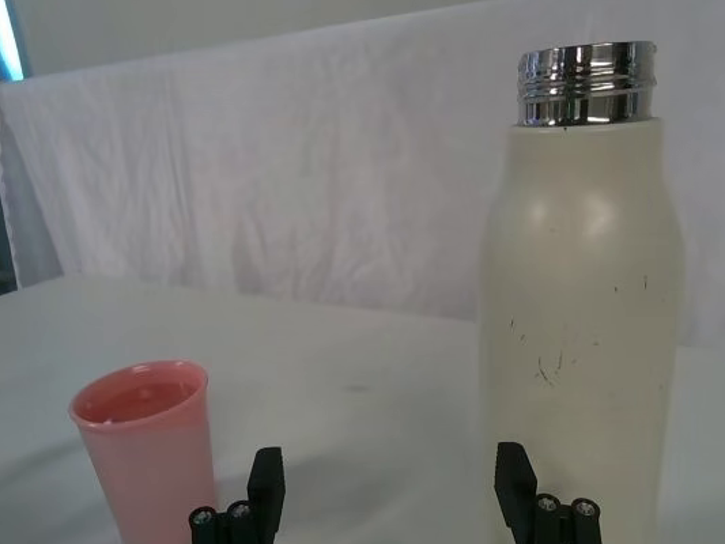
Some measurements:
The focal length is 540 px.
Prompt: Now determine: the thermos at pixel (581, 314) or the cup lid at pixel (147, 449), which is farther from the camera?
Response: The cup lid

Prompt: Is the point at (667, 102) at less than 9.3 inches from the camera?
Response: No

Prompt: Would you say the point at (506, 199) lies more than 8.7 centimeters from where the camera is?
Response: Yes

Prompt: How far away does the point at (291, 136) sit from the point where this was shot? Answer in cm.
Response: 66.4 centimeters

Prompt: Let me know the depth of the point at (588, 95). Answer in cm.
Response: 15.8 centimeters

